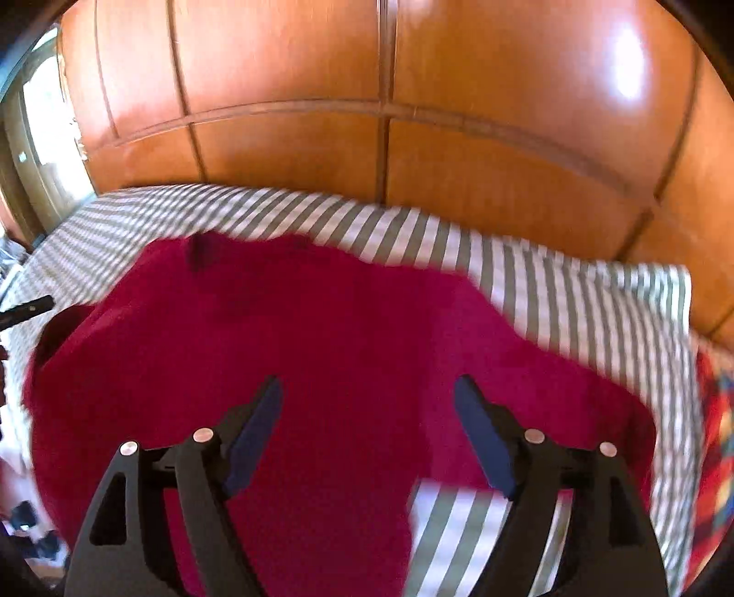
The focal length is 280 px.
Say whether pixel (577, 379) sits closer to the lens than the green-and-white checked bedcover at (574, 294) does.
Yes
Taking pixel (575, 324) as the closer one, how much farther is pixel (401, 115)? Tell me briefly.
From the viewpoint, pixel (401, 115) is farther than pixel (575, 324) by approximately 3.8 cm.
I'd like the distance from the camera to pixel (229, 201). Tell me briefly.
The range from the camera to pixel (229, 201) is 35.1 cm.
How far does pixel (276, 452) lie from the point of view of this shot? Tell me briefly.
Pixel (276, 452) appears at a camera distance of 16.5 cm.
